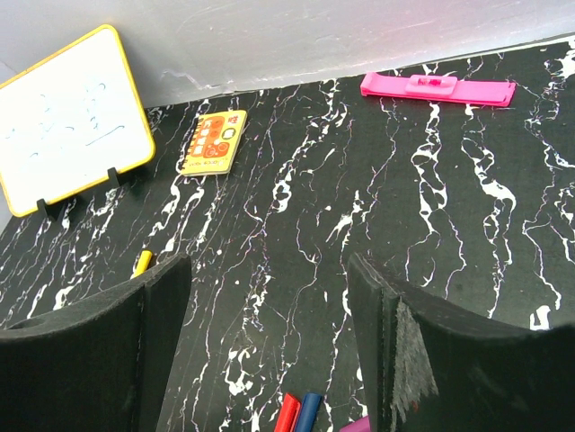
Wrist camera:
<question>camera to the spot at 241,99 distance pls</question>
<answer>That's 0.530 m.</answer>
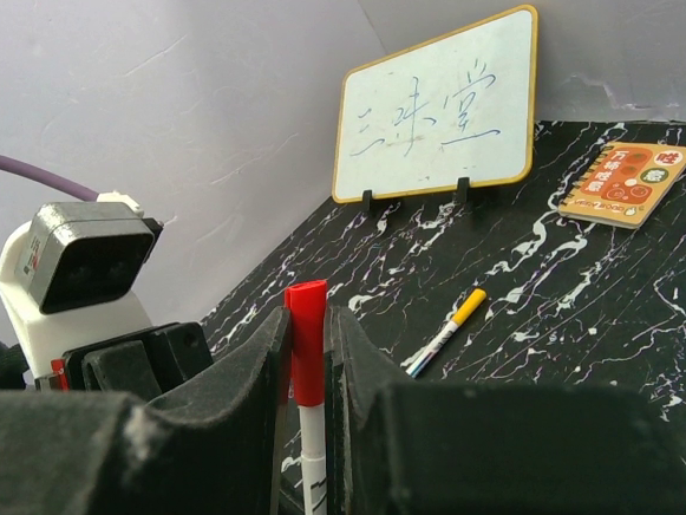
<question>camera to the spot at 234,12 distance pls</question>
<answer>That's 0.668 m.</answer>
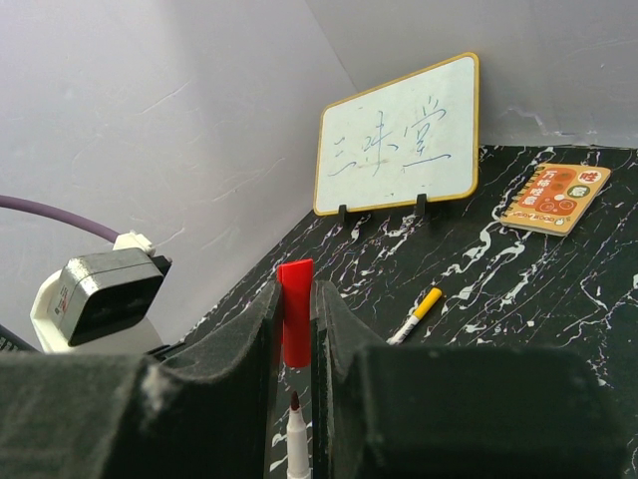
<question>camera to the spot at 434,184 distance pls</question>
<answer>That's 0.548 m.</answer>
